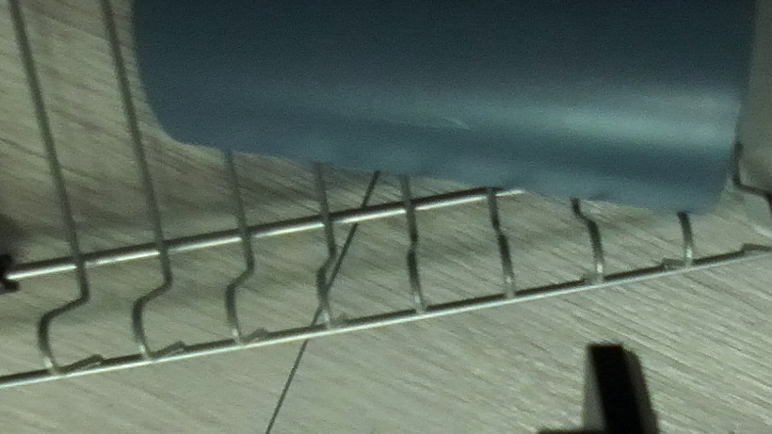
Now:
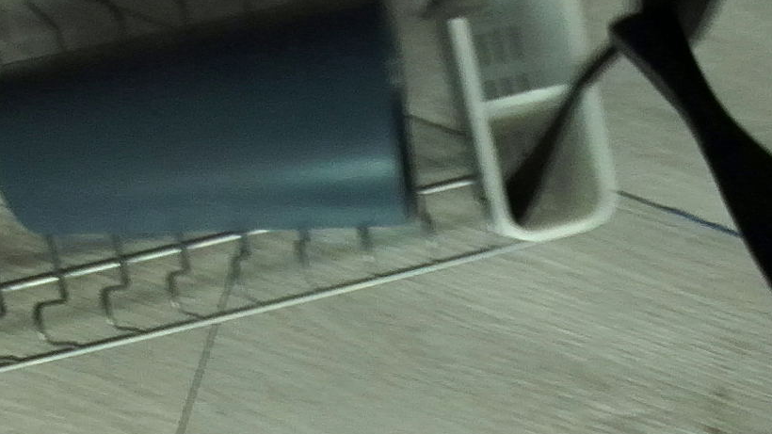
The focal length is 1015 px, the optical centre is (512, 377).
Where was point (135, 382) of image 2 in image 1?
[197, 405]
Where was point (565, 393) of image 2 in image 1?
out of view
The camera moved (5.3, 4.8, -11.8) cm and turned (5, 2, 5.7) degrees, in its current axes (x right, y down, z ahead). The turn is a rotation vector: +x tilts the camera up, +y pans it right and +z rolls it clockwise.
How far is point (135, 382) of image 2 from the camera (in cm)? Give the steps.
In image 1: (197, 405)
Lens distortion: small
Corrected for the turn = (197, 405) rotated by (-5, -2, -5.7) degrees = (164, 528)
Shift in y = 528 - 382 = 146 px
Pixels from centre = 528 - 377 = 151 px
Depth = (focal length * move down - pixels from centre * move ahead) / shift = (1015 * 4.8 - 151 * (-11.8)) / 146 = (4872 - (-1781.8)) / 146 = 6653.8 / 146 = 45.6 cm
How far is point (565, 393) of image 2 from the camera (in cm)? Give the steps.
In image 1: out of view, so can't triangulate
Depth by eye: about 48.0 cm
